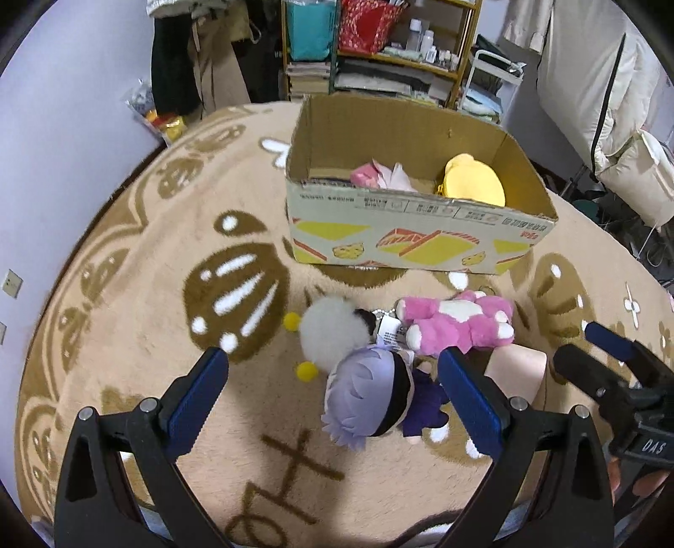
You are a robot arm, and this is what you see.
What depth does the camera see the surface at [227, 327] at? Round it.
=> About 22 centimeters.
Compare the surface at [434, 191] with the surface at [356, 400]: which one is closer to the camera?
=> The surface at [356, 400].
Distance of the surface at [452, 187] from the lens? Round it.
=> About 26 centimeters.
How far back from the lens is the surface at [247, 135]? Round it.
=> About 37 centimeters.
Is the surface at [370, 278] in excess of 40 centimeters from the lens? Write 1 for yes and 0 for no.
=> 0
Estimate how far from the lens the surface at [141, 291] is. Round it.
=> About 23 centimeters.
